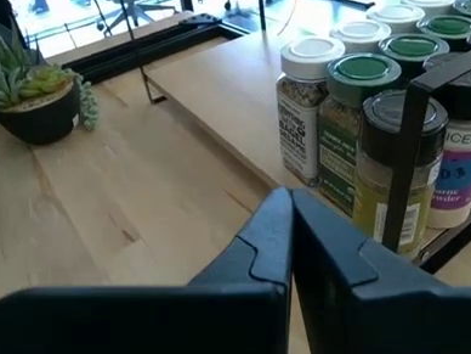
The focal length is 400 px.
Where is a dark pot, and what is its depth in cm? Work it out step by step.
Pixel: (40, 124)
Opposite edges: (11, 133), (79, 105)
Apparent size = √((79 − 11)² + (133 − 105)²) = 74 px
Physical size ≈ 8.4 cm
Depth = focal length × physical size ÷ apparent size = 400 × 8.4 ÷ 74 = 45.4 cm
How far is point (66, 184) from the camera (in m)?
0.421
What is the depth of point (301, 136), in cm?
29.3
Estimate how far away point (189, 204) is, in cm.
37.9
